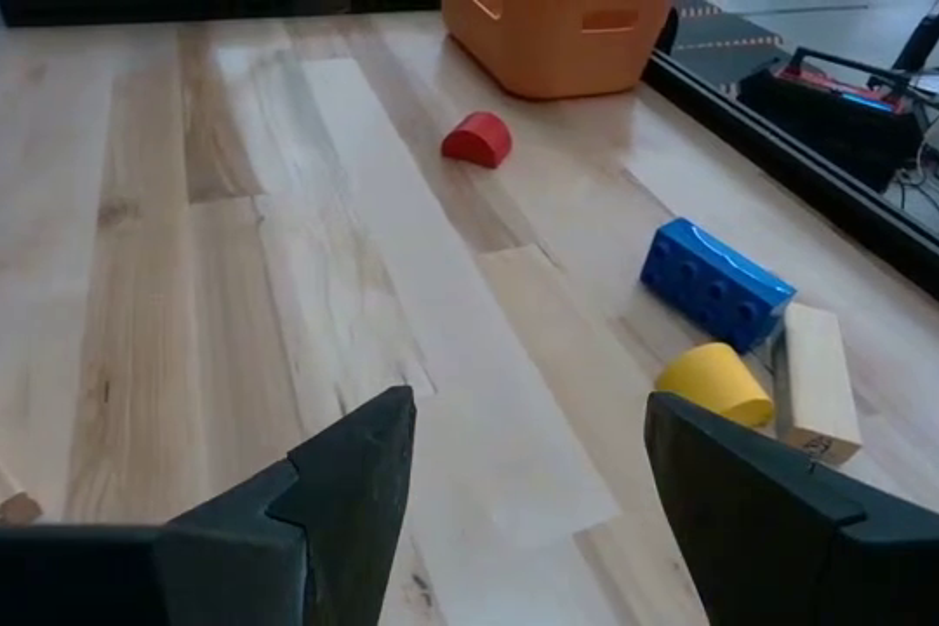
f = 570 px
Which side of the image centre is crowded by the yellow block at pixel (706, 376), right or left?
right
Compared with panning left, does panning the camera right carry less or more chance of the yellow block at pixel (706, 376) blocking the middle of the view?
more
Which side, left or right, should the arm veer to deliberately nudge the blue block at pixel (699, 275)?
right
Cutting away the image from the top down, is the yellow block at pixel (706, 376) gone before the blue block at pixel (699, 275)?
no
